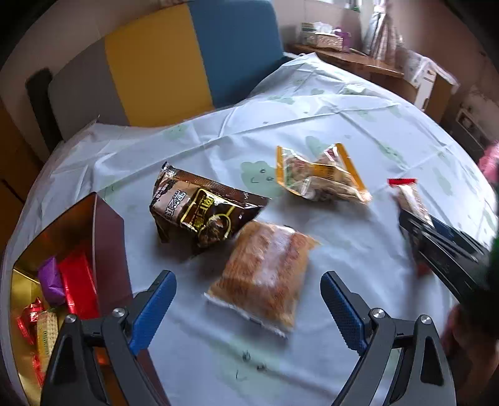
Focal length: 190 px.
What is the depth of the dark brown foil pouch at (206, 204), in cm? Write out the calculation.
True size ~ 5.8 cm
Opposite edges: (194, 242), (215, 181)
Apparent size = sqrt((215 - 194)**2 + (242 - 181)**2) = 65 px
Distance from the camera = focal length * true size / apparent size = 190 * 5.8 / 65 = 17.0 cm
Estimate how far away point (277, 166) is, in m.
0.19
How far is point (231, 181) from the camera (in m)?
0.22
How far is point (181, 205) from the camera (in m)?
0.16
